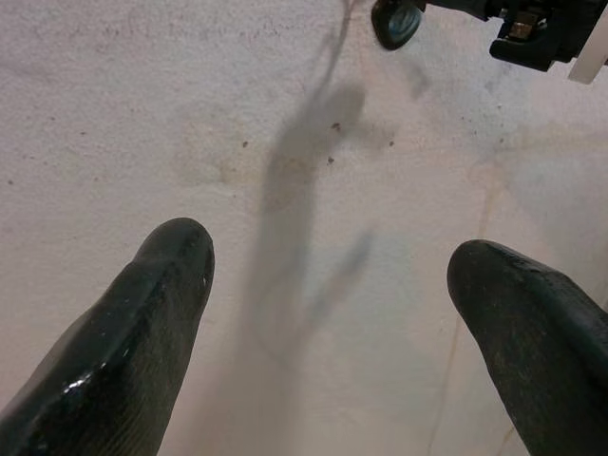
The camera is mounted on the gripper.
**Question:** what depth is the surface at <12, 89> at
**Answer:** Around 20.0cm.

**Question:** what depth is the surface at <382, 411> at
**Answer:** Around 47.6cm.

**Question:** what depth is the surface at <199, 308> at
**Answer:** Around 9.2cm.

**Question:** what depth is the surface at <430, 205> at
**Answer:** Around 35.1cm.

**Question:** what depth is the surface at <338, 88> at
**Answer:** Around 26.8cm.

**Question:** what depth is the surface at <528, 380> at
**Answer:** Around 7.1cm.

